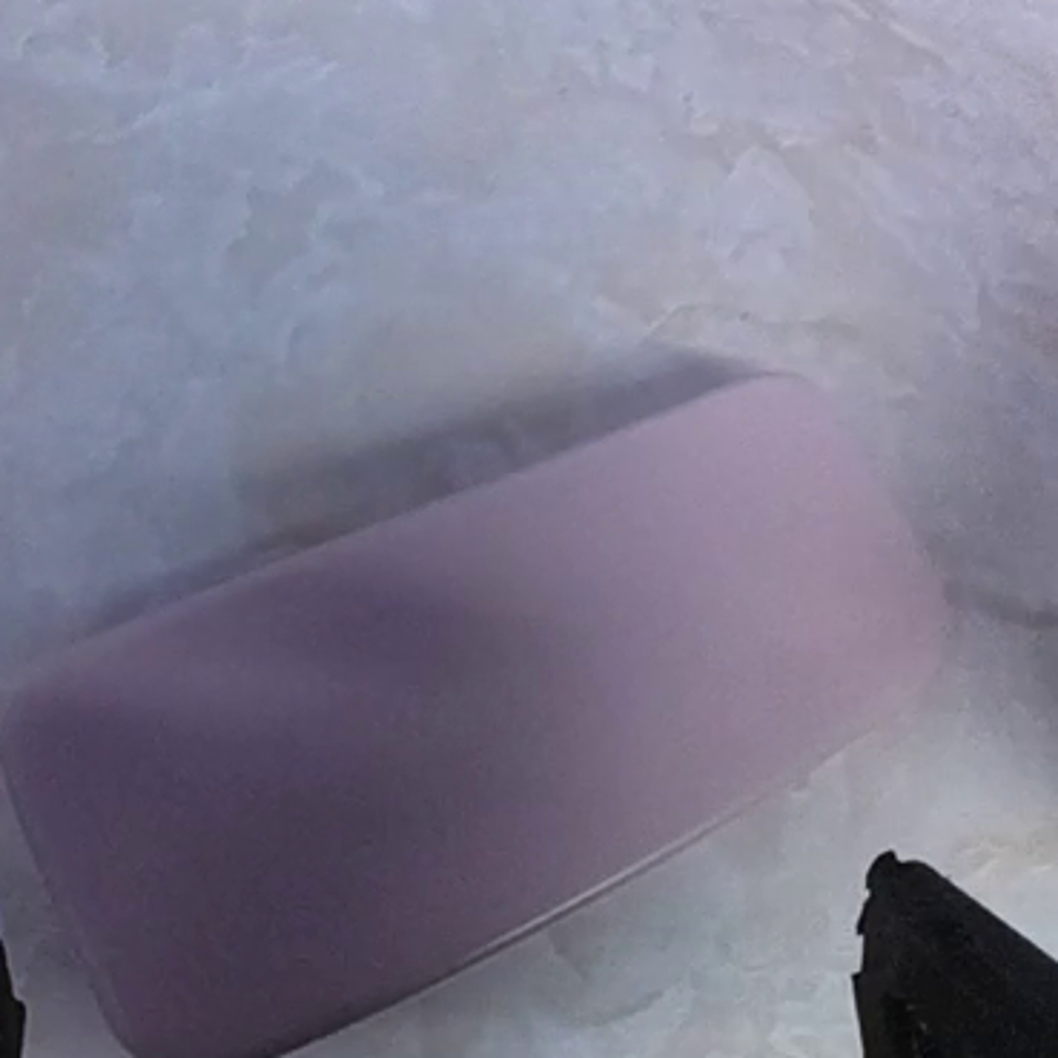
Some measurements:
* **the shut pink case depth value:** 6 inches
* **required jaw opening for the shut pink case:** 3 inches
